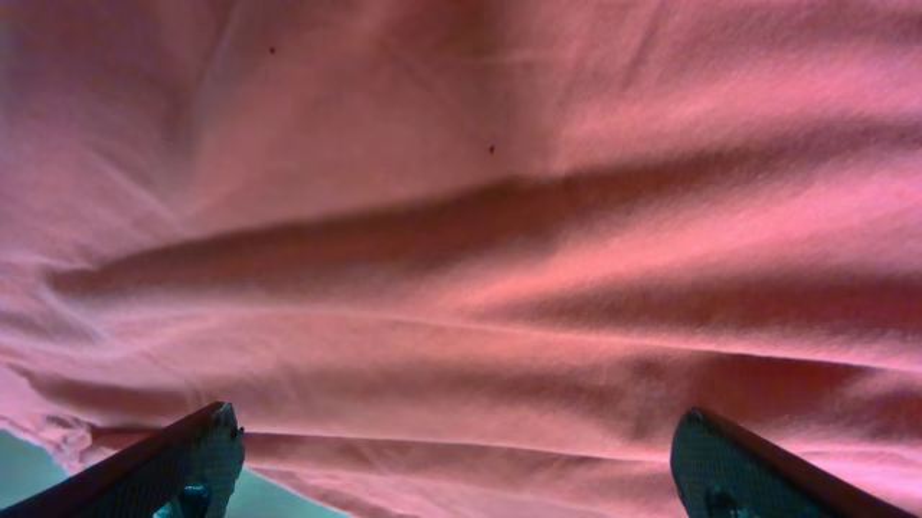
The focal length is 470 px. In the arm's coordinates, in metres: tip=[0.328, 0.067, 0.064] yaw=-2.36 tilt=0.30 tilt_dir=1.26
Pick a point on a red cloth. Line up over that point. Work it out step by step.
Red cloth: pixel (476, 229)
Where the gripper would land: (517, 248)
Offset right in the image ≈ -0.014 m
Offset up in the image ≈ 0.006 m
Image right, in the arm's axes = (cos(yaw), sin(yaw)) = (cos(-2.36), sin(-2.36)) = (-0.710, -0.704)
Image up, in the arm's axes = (-sin(yaw), cos(yaw)) = (0.704, -0.710)
Move = offset right × image right + offset up × image up = -0.014 × (-0.710, -0.704) + 0.006 × (0.704, -0.710) = (0.014, 0.006) m
Target = tip + move = (0.328, 0.067) + (0.014, 0.006) = (0.342, 0.073) m
Length of the move = √(0.014² + 0.006²) = 0.015 m
Lined up already (within 0.02 m)? 0.015 < 0.02, so yes
